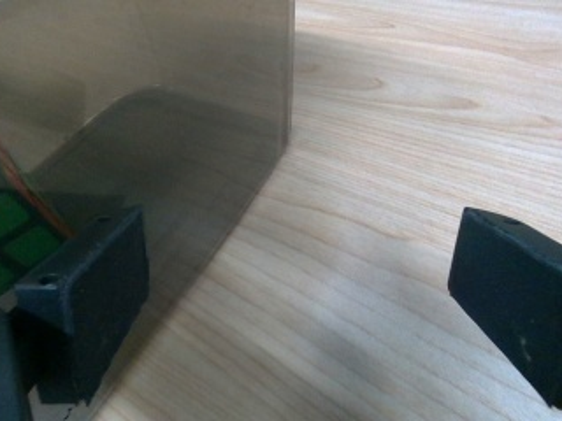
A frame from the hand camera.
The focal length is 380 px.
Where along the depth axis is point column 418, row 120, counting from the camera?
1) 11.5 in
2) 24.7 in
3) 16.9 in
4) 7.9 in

4) 7.9 in

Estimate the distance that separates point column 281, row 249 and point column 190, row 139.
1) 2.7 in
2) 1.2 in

1) 2.7 in

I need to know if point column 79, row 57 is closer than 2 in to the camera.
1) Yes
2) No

2) No

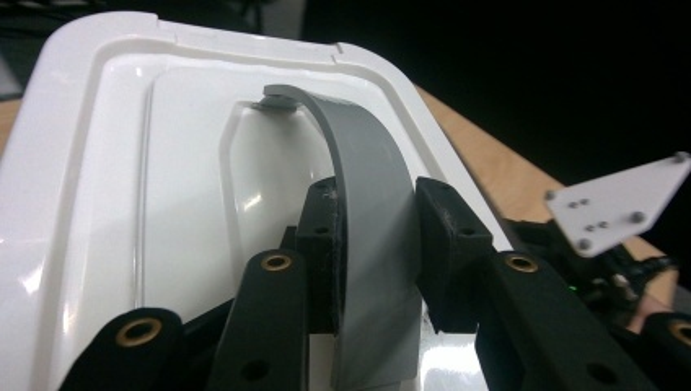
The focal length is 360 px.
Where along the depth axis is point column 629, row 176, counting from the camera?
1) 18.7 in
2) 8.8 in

2) 8.8 in

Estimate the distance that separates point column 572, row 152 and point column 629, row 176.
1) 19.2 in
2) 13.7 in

1) 19.2 in

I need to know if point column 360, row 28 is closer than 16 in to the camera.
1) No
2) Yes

1) No

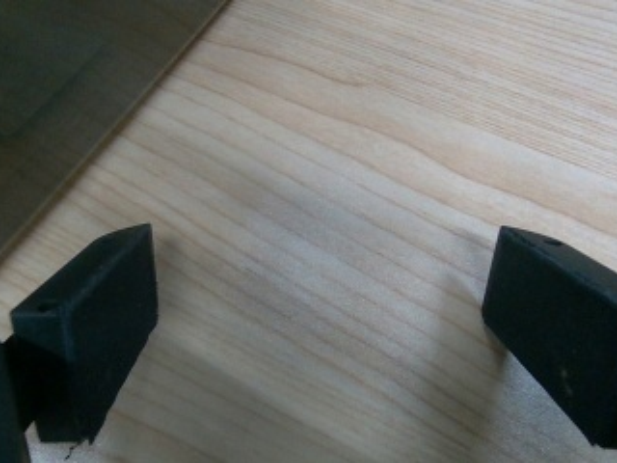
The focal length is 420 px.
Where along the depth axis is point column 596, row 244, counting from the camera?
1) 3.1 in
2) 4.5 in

2) 4.5 in

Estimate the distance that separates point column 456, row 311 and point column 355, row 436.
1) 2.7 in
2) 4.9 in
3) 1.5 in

3) 1.5 in

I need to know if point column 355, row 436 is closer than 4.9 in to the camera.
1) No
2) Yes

2) Yes

